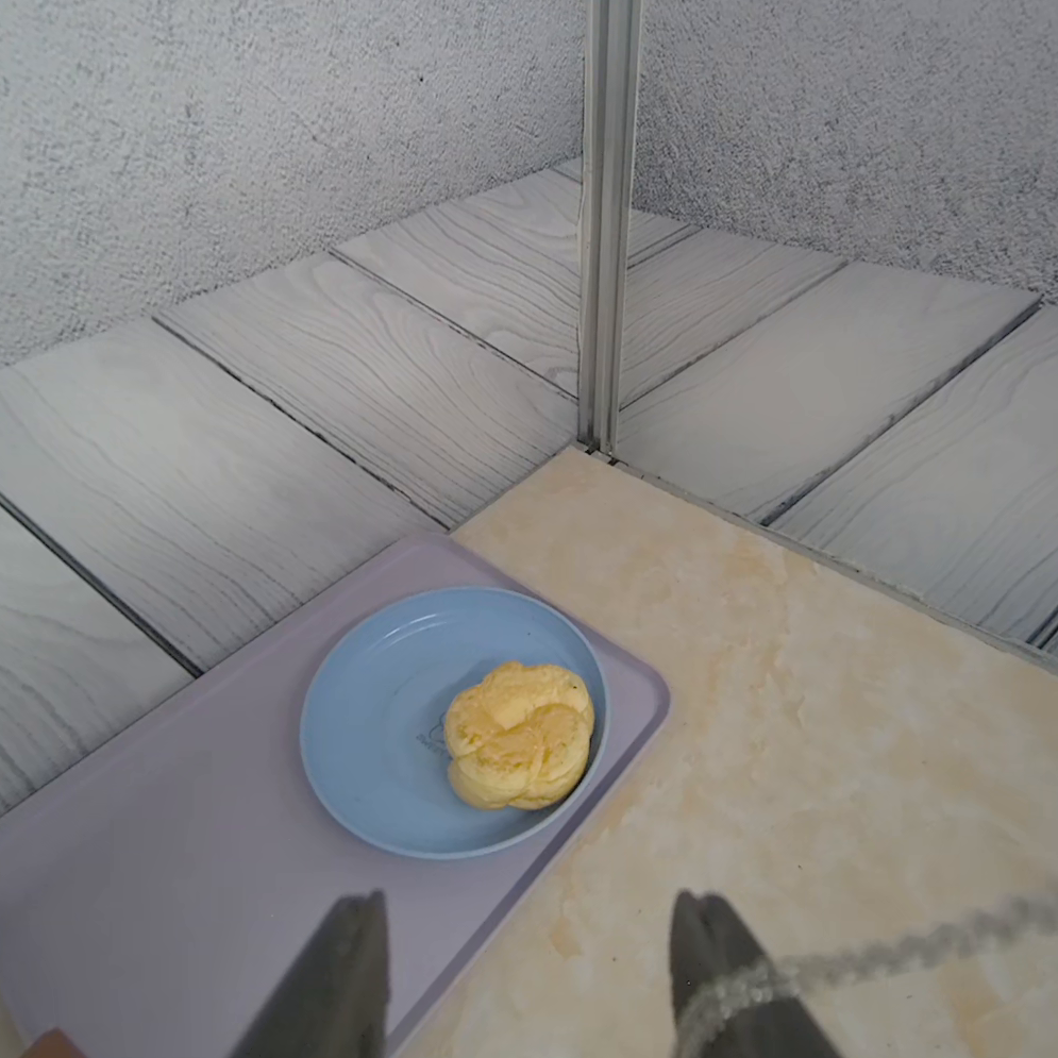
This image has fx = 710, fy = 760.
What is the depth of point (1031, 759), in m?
0.45
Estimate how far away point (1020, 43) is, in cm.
64.7
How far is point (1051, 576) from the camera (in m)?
0.54
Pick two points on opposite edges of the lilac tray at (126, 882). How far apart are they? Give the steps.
Actual size ≈ 24.8 cm
Edges: (211, 670), (439, 996)
Apparent size = √((439 − 211)² + (996 − 670)²) = 398 px
